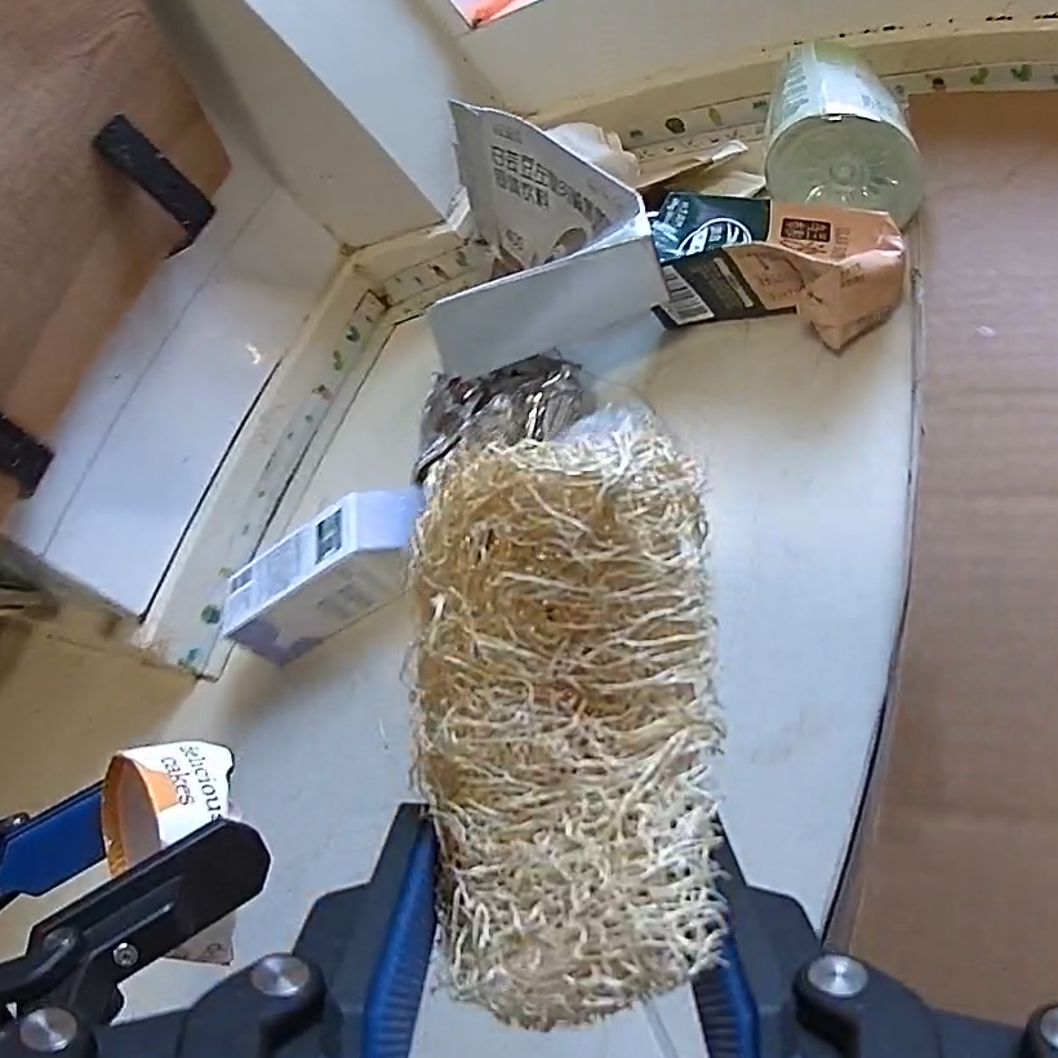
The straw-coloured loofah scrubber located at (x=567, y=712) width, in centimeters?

4.1 cm

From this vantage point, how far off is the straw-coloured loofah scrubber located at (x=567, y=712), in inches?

4.0 in

